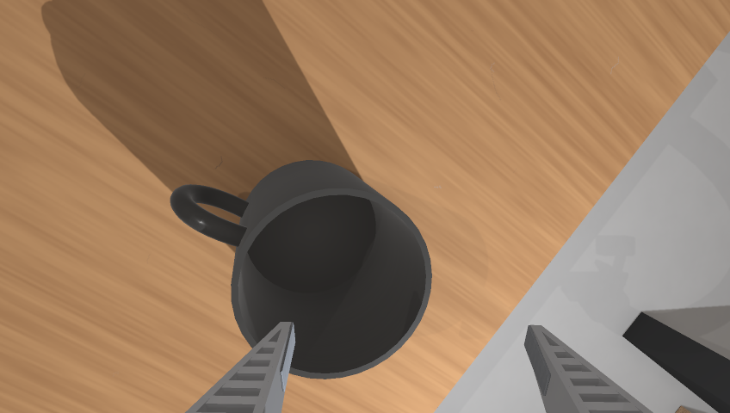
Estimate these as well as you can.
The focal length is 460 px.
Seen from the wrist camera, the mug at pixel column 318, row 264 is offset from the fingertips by 2 in left.
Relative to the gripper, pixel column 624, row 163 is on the right.
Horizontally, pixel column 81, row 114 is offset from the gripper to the left.
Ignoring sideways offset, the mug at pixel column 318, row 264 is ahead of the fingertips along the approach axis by 6 in.
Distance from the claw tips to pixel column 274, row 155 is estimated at 7 in.
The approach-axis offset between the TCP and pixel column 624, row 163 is 9 in.
